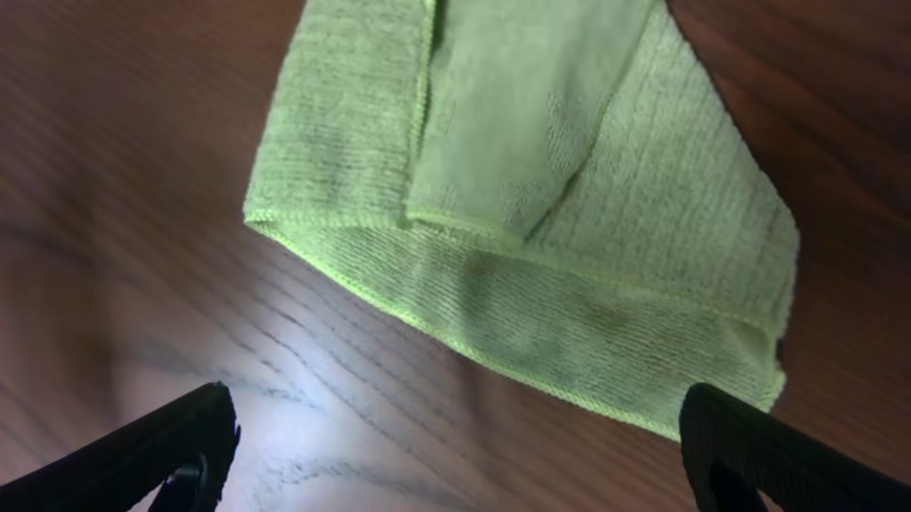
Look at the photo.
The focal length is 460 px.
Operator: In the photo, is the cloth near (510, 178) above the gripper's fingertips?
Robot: Yes.
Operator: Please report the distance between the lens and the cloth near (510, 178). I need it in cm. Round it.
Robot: It's roughly 15 cm from the lens.
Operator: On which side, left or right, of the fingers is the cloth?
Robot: Right, as far as I can tell.
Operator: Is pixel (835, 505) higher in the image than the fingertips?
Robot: No.
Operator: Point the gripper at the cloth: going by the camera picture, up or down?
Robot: Direction: up.
